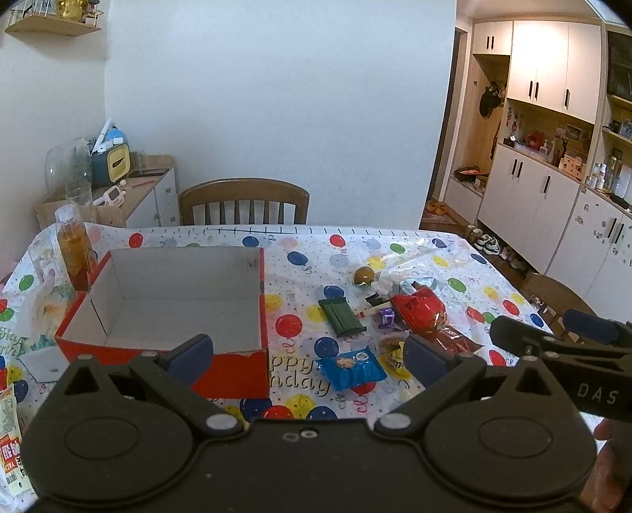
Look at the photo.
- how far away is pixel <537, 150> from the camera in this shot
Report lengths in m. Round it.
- 1.84 meters or so.
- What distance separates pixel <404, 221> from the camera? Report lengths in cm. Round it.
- About 155 centimeters from the camera.
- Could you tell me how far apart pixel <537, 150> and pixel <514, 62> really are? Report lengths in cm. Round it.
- Approximately 82 centimeters.
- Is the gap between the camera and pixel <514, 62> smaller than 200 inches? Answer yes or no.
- Yes
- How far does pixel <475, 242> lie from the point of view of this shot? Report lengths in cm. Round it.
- Close to 238 centimeters.
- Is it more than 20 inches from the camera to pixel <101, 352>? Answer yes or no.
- No
